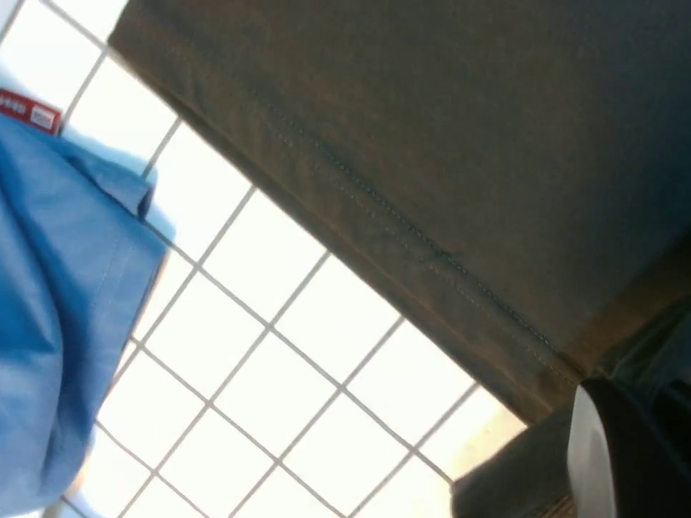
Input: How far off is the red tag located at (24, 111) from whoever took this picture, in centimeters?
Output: ~27.1cm
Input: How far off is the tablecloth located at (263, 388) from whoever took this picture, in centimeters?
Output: ~27.3cm
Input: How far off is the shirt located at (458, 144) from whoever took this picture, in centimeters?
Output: ~22.4cm
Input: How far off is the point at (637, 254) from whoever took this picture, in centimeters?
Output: ~21.6cm
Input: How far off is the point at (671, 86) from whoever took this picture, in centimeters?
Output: ~20.2cm
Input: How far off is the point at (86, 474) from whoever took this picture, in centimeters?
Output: ~30.7cm
